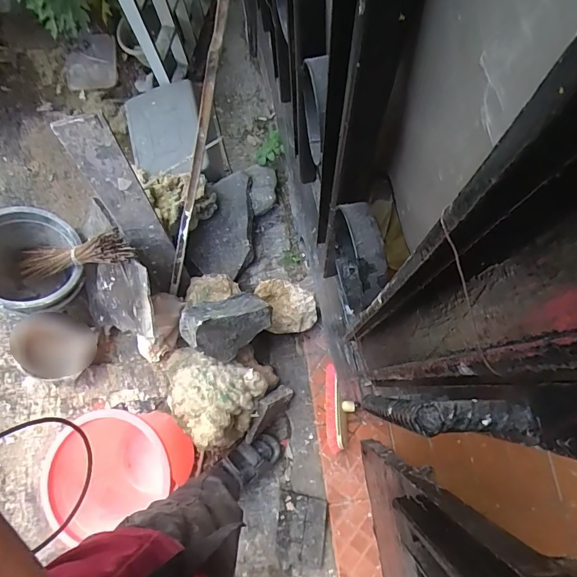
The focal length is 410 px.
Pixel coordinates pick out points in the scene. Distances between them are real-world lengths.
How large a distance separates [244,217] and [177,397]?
548 mm

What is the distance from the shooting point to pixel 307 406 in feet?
3.79

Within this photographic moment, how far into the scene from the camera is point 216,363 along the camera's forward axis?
1.05 metres

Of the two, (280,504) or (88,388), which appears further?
(88,388)

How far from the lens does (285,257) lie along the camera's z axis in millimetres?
1260

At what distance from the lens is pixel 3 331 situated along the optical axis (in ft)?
4.36

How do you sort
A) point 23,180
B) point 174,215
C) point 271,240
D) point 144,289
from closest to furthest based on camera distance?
point 144,289 → point 174,215 → point 271,240 → point 23,180

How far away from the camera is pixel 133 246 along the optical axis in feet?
3.51

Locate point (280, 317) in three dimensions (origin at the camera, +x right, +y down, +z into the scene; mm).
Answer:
(-21, 79, 1126)

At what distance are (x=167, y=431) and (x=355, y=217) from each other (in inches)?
41.38

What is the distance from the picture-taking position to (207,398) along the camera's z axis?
102.8cm

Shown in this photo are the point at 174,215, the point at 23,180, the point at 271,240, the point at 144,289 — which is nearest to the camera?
the point at 144,289

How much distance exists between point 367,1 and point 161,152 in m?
1.24

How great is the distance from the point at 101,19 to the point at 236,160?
0.65 metres

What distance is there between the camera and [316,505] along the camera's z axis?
108.6cm

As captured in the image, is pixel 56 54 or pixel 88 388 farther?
pixel 56 54

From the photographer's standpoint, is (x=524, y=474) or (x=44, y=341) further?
(x=44, y=341)

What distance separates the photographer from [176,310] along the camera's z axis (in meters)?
1.18

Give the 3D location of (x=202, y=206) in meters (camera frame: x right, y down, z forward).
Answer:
(-0.256, -0.242, 1.216)

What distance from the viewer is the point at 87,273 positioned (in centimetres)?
125.7

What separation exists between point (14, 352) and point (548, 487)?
158.4 cm

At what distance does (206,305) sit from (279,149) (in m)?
0.54

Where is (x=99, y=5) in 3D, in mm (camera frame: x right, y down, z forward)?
(-592, -886, 1278)
